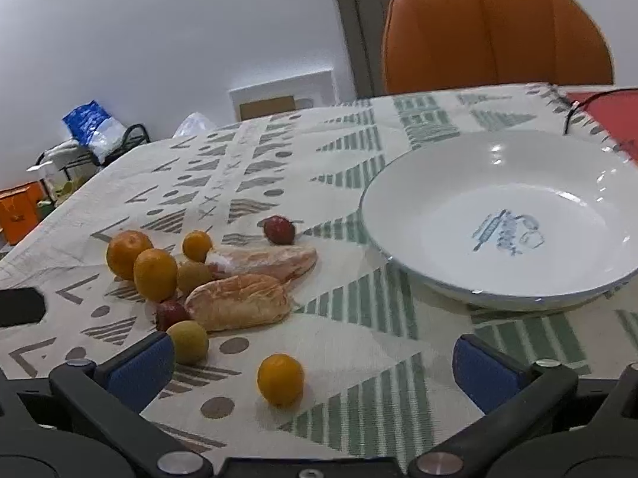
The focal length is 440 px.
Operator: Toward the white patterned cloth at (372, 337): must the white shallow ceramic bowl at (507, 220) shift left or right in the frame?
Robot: left
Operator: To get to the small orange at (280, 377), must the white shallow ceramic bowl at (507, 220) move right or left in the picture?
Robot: left
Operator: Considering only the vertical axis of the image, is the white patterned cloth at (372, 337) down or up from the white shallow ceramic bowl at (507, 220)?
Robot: down
